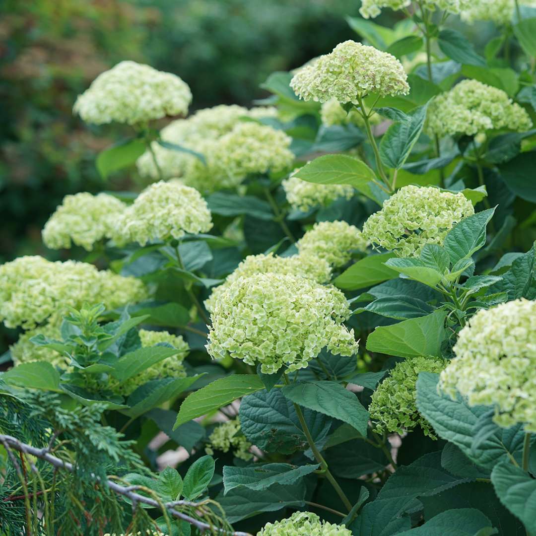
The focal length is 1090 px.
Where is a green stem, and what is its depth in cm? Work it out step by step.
Location: (317, 453)
Endpoints: (283, 372), (349, 510)
Apparent size = √((349 − 283)² + (510 − 372)²) = 153 px
True size ≈ 15.3 cm
Distance from the camera = focal length × true size / apparent size = 1090 × 15.3 / 153 = 109.0 cm
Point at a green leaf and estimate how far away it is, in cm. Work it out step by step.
Location: (464, 425)
Endpoints: (417, 390), (519, 458)
Apparent size = √((519 − 417)² + (458 − 390)²) = 123 px
True size ≈ 10.8 cm
Distance from the camera = focal length × true size / apparent size = 1090 × 10.8 / 123 = 95.7 cm
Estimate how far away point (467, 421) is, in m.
0.96
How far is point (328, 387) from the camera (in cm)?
106.4
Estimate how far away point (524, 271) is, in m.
1.06
